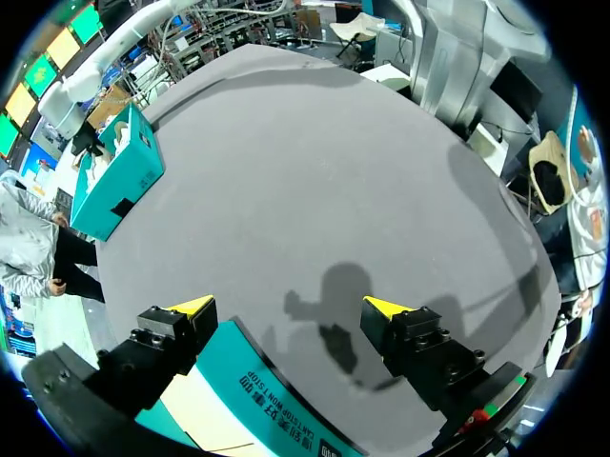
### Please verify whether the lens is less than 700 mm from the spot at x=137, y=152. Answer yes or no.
yes

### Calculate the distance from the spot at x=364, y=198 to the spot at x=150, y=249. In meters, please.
0.447 m

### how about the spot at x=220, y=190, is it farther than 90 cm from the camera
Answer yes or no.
no

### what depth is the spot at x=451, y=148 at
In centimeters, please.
33.0 cm

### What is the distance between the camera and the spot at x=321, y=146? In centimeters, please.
37.1 cm

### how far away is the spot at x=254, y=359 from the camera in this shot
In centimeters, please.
24.0 cm

